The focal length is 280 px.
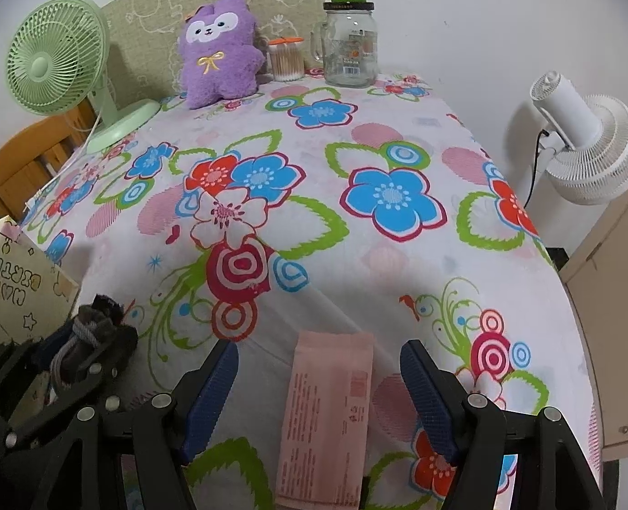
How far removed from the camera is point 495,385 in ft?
0.384

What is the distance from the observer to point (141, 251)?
0.654ft

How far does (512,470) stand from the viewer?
85 mm

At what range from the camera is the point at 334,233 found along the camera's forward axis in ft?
0.622

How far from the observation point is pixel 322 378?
0.408 feet

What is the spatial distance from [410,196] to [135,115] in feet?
1.591

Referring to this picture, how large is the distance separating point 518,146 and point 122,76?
0.971m

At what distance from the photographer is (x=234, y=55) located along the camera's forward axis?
1.106 ft

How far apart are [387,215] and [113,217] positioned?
262 millimetres

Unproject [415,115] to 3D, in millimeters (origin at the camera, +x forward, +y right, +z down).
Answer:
(299, 123, -173)

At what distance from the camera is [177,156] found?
0.286 metres

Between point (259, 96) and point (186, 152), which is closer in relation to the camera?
point (186, 152)

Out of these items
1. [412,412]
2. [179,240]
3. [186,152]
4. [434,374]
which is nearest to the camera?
[434,374]

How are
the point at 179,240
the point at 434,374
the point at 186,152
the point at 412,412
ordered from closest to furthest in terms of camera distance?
the point at 434,374 < the point at 412,412 < the point at 179,240 < the point at 186,152

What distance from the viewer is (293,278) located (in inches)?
6.70

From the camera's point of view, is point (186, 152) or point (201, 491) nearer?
point (201, 491)

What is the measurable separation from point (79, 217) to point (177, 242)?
0.189 m

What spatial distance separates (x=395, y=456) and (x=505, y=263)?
14.4cm

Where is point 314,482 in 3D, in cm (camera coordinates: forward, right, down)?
(9.4, 0.0, 10.0)

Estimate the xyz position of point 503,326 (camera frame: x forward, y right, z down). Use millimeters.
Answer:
(137, 114, 41)

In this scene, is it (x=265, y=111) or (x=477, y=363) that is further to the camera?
(x=265, y=111)

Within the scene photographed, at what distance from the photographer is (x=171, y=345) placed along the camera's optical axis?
0.489ft

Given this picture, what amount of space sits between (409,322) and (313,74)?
0.457m
